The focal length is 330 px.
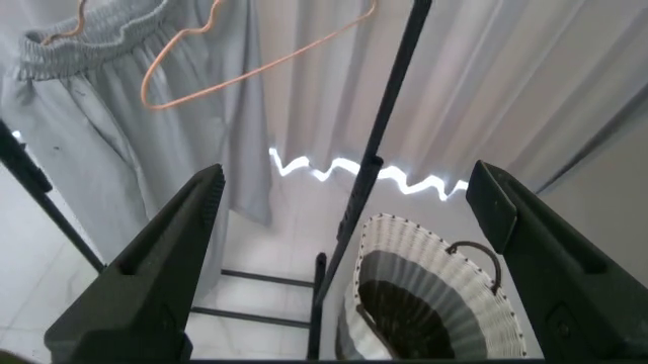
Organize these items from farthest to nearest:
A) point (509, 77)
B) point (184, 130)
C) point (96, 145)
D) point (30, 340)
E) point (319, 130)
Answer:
point (319, 130) → point (509, 77) → point (30, 340) → point (184, 130) → point (96, 145)

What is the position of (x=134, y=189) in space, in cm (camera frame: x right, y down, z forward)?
(-28.2, 1.2, 48.9)

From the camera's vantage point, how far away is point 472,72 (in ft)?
3.69

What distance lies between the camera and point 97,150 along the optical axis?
1.400 ft

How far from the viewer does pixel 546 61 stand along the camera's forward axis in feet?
3.57

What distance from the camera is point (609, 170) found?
3.508ft

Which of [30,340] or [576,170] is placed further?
[576,170]

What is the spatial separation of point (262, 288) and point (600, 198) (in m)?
1.17

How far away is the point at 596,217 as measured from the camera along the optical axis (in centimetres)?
107.6

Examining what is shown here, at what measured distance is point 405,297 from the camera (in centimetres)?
104.5

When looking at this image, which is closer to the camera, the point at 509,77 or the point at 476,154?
the point at 509,77

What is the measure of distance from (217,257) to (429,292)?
0.63 metres

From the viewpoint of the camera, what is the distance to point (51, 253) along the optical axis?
3.627 ft

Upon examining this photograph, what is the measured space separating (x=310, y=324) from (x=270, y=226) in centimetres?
40.2

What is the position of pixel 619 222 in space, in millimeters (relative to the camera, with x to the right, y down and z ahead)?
(922, 130, 1009)

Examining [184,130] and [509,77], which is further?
[509,77]

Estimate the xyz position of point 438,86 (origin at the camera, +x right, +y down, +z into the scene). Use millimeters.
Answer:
(424, -346, 1195)

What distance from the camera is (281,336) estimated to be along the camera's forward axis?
1052mm

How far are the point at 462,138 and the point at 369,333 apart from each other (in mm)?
954

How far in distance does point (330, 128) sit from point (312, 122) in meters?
0.08

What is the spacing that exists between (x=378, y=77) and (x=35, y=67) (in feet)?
3.30

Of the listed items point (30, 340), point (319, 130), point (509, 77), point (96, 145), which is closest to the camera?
point (96, 145)

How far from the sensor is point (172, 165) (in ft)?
1.80
